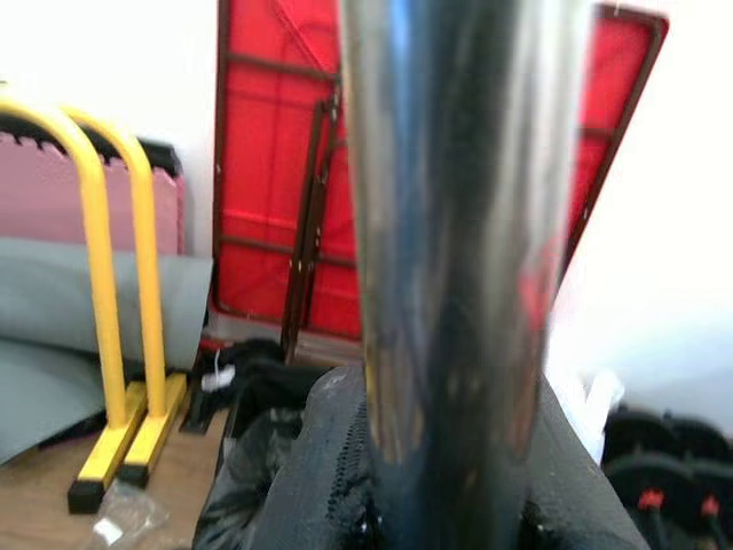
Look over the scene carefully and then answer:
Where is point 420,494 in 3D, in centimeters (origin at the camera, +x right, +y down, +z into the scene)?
(0.8, 3.1, 6.5)

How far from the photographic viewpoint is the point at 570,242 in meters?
1.089

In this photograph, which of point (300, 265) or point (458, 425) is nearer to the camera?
point (458, 425)

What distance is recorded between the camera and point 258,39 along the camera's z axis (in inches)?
37.49

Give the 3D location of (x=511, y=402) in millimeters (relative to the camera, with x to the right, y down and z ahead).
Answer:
(19, 17, 61)

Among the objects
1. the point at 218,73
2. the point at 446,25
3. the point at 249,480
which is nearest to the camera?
the point at 446,25

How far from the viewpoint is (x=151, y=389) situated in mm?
1051

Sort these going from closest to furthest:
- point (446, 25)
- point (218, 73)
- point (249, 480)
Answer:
point (446, 25), point (249, 480), point (218, 73)

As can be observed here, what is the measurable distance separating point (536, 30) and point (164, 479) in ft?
3.902

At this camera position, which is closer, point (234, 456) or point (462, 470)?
point (462, 470)

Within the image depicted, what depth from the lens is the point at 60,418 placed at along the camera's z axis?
98.5cm

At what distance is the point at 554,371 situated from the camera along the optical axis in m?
1.200

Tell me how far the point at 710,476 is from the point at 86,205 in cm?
142.1

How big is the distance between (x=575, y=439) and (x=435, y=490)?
0.028 meters

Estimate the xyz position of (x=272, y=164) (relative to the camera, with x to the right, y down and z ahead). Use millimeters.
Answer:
(-216, -239, 1062)

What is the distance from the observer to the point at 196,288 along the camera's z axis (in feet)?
3.475

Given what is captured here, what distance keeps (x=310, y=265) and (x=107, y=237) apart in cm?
44.1

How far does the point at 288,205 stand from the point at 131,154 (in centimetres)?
36.6

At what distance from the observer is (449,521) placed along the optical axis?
0.210 ft

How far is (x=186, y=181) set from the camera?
116.6cm

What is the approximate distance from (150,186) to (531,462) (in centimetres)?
91.5

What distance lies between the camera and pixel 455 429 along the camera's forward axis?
0.199ft

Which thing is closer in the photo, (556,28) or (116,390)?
(556,28)
